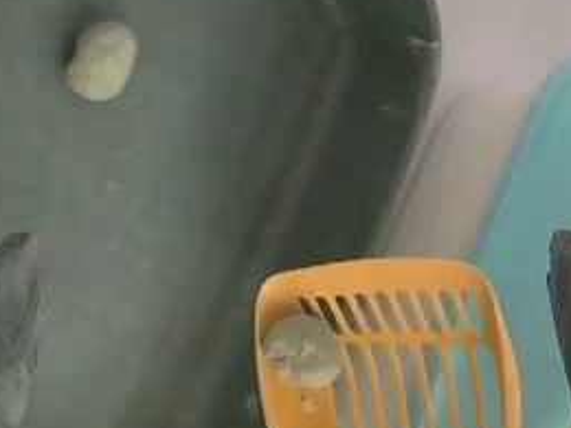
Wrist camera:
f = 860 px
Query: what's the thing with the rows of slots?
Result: It's an orange plastic scoop, like a litter scoop.
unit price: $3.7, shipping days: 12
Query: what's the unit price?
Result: The unit price is $3.7.
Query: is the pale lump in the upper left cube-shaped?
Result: No, it's rounded.
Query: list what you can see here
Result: An orange slotted scoop, two pale lumps, a dark grey-green tray, a light blue-green object on the right, and gripper fingers at the edges.
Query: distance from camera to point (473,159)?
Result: Looks like 53.7 centimetres.
